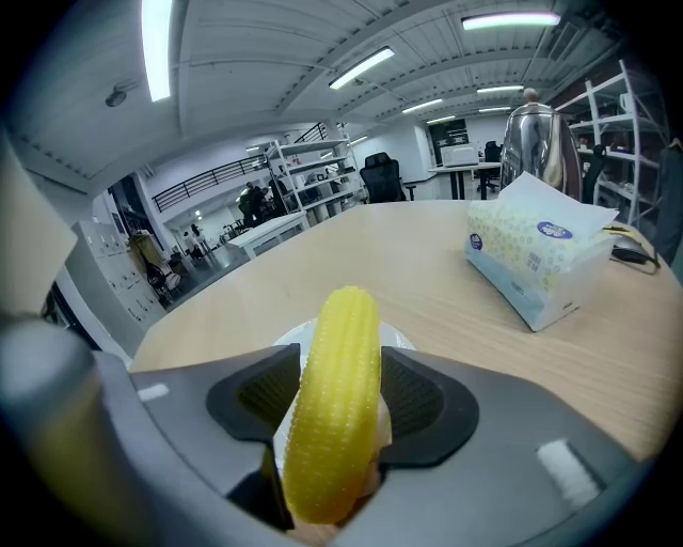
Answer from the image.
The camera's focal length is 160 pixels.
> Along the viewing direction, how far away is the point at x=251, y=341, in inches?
7.5 in
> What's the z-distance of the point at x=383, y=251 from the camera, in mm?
289 mm
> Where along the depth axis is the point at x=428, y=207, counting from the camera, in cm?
43.1 cm
